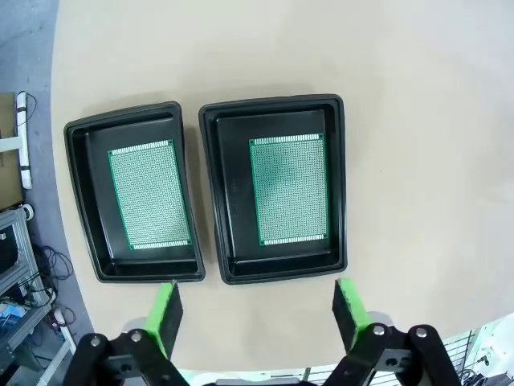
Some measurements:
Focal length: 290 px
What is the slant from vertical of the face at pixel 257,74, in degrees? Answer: Roughly 90 deg
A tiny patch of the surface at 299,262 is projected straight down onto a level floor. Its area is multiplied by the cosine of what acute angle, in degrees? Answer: Roughly 80 deg
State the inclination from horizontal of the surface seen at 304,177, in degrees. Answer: Roughly 3 deg
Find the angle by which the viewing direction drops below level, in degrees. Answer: Roughly 76 deg
